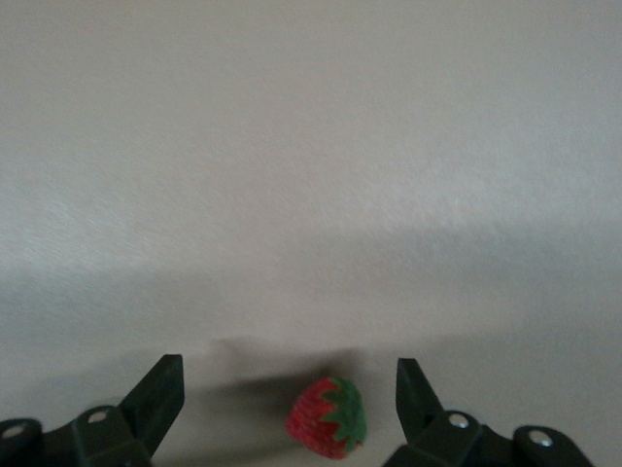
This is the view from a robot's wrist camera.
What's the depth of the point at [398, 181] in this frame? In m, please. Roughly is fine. about 0.18 m
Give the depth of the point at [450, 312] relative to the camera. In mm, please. about 181 mm
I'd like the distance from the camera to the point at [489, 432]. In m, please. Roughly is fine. about 0.11 m
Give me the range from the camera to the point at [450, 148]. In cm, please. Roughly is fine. about 18 cm
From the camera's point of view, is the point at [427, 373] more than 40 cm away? no
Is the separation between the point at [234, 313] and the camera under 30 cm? yes
